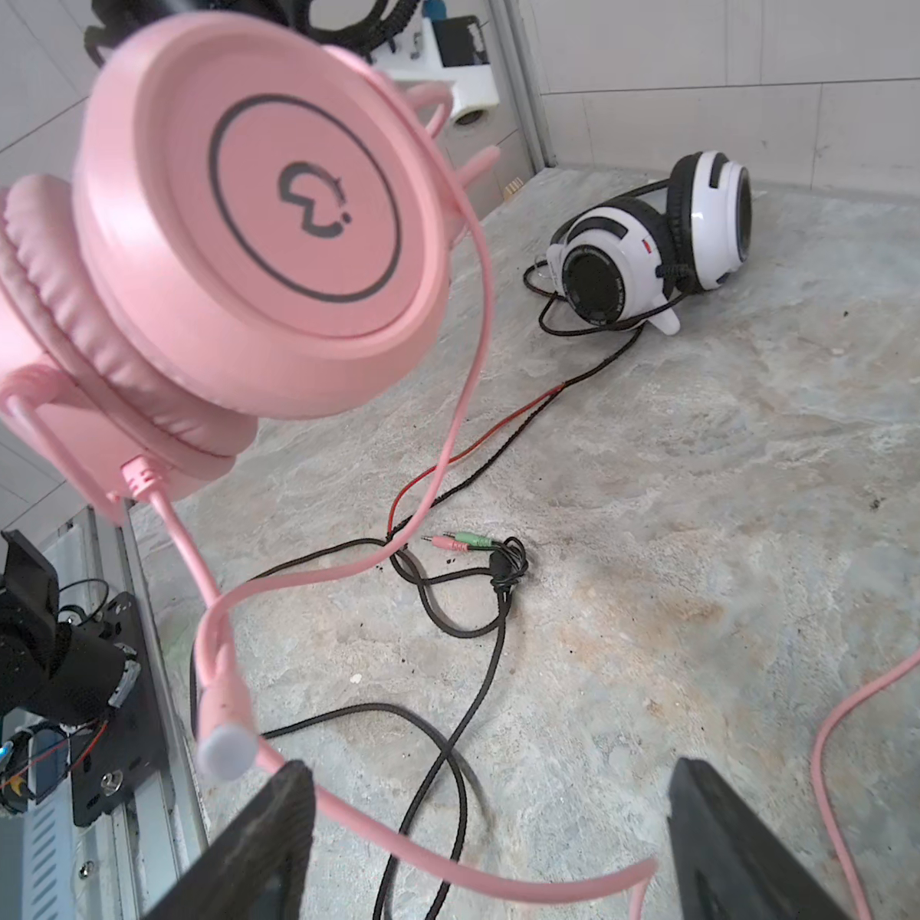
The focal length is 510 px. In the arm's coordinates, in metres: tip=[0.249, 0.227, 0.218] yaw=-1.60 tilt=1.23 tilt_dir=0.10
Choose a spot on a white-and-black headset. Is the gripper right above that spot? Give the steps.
White-and-black headset: pixel (626, 257)
Going straight down, the gripper lands at: (636, 916)
Offset right in the picture ≈ 0.078 m
Offset up in the picture ≈ 0.376 m
Picture right, in the arm's axes = (cos(yaw), sin(yaw)) = (cos(-1.60), sin(-1.60)) = (-0.029, -1.000)
Picture up, in the arm's axes = (-sin(yaw), cos(yaw)) = (1.000, -0.029)
Move = offset right · picture right + offset up · picture up = 0.078 · (-0.029, -1.000) + 0.376 · (1.000, -0.029) = (0.374, -0.089) m
New position = tip + move = (0.249, 0.227) + (0.374, -0.089) = (0.623, 0.138) m
Distance to move = √(0.374² + (-0.089)²) = 0.384 m
Lined up (within 0.02 m)? 0.384 ≥ 0.02, so no
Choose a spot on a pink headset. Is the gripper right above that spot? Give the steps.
Pink headset: pixel (222, 285)
Going straight down, the gripper lands at: (636, 916)
Offset right in the picture ≈ -0.043 m
Offset up in the picture ≈ 0.090 m
Picture right, in the arm's axes = (cos(yaw), sin(yaw)) = (cos(-1.60), sin(-1.60)) = (-0.029, -1.000)
Picture up, in the arm's axes = (-sin(yaw), cos(yaw)) = (1.000, -0.029)
Move = offset right · picture right + offset up · picture up = -0.043 · (-0.029, -1.000) + 0.090 · (1.000, -0.029) = (0.091, 0.040) m
New position = tip + move = (0.249, 0.227) + (0.091, 0.040) = (0.340, 0.267) m
Distance to move = √(0.091² + 0.040²) = 0.099 m
Lined up (within 0.02 m)? 0.099 ≥ 0.02, so no
